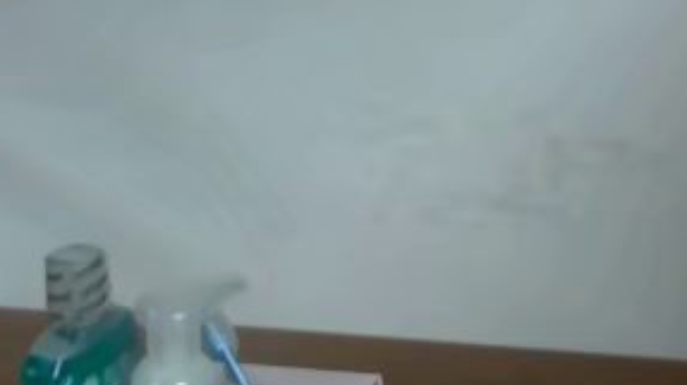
i need the depth for pixel column 173, row 132
Measure in millimeters. Format: JSON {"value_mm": 647}
Is pixel column 70, row 68 out past 2000 millimeters from the camera? Format: JSON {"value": false}
What distance separates pixel column 192, row 173 from the camera? Measure in millimeters. Format: JSON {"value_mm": 657}
need distance pixel column 173, row 132 to pixel column 70, row 68
Measure in millimeters. Format: JSON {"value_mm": 98}
1000 millimeters — is pixel column 561, row 233 closer than that to the camera? Format: JSON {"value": true}
Range to pixel column 532, row 359? Measure in millimeters. Format: JSON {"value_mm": 672}
